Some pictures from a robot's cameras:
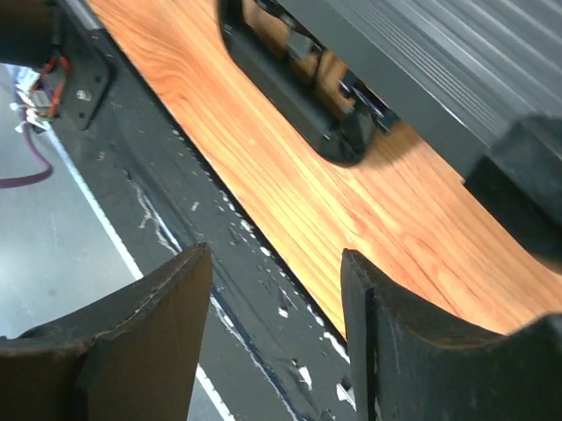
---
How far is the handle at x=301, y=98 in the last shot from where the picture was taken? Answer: 9.1 inches
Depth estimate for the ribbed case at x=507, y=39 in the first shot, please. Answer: 4.1 inches
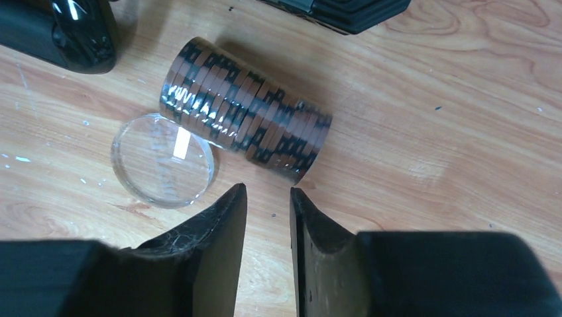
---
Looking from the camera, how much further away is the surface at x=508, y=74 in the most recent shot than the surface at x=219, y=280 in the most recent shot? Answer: 1.9 inches
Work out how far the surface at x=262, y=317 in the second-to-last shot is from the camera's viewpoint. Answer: 11.6 inches
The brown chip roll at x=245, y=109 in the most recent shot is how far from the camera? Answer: 4.6 inches
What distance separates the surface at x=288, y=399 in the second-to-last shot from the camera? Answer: 11.4 inches
